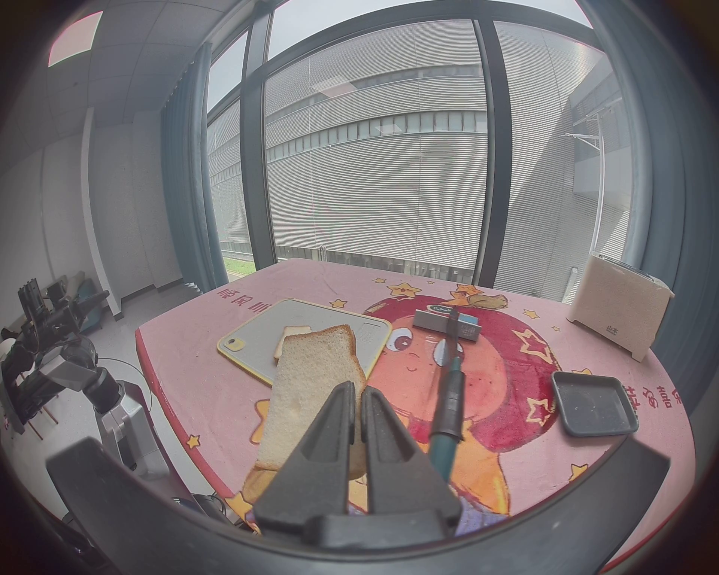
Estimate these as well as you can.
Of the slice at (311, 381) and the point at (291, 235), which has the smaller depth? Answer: slice at (311, 381)
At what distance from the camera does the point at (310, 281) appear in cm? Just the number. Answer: 53
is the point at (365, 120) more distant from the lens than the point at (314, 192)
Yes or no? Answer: no
